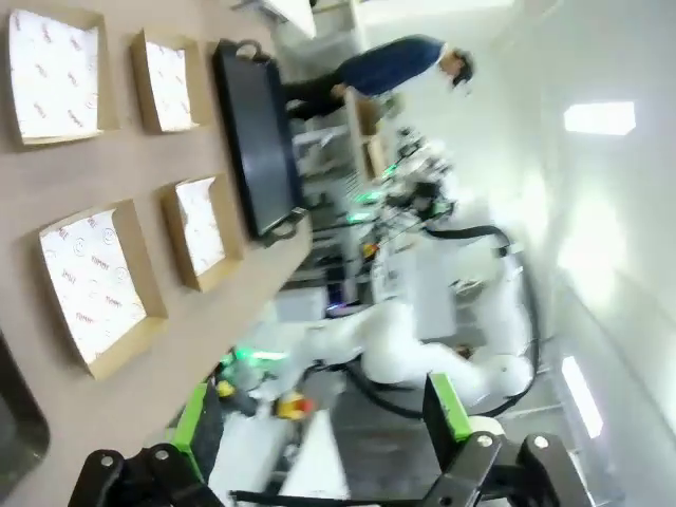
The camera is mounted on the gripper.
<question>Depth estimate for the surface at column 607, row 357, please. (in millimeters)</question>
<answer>2365 millimeters.</answer>
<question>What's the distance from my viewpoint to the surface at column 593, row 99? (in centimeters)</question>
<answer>216.2 centimeters.</answer>
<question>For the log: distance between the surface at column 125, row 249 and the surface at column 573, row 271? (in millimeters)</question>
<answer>3593 millimeters.</answer>
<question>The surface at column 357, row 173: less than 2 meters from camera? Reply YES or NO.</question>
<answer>NO.</answer>
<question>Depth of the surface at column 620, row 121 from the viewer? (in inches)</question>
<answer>73.5 inches.</answer>
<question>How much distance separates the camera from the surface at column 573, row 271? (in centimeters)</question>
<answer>302.2 centimeters.</answer>
